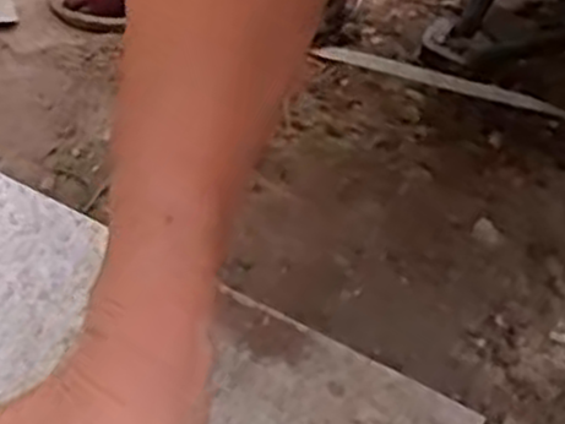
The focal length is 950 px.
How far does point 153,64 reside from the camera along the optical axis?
339 millimetres

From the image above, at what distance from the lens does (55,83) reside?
682 mm

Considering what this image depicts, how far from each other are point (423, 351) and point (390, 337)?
19mm

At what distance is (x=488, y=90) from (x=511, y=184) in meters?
0.079

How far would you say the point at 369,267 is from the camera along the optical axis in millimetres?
597

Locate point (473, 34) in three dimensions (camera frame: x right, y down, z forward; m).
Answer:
(0.137, -0.132, 0.736)

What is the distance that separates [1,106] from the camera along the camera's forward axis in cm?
65.4

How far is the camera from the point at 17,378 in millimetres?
486

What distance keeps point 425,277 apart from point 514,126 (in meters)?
0.146

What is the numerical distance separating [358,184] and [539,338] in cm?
14.0

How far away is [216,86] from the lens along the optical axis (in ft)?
1.092

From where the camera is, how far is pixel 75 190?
59.0 cm

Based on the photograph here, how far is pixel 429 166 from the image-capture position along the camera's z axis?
66.5cm

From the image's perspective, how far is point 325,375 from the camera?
51.2cm

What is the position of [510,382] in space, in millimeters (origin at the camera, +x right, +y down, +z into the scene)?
(116, 89, 560)

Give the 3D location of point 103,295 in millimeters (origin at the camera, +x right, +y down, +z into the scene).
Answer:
(-64, 30, 340)

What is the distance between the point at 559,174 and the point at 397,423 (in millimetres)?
232
